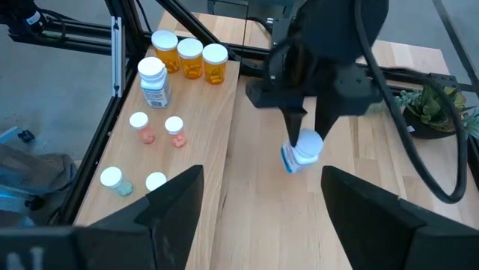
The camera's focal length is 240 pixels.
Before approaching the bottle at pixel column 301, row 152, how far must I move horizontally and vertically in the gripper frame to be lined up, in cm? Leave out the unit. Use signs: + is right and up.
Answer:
[+7.9, -9.4]
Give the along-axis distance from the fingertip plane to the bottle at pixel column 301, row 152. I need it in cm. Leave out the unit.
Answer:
22.0
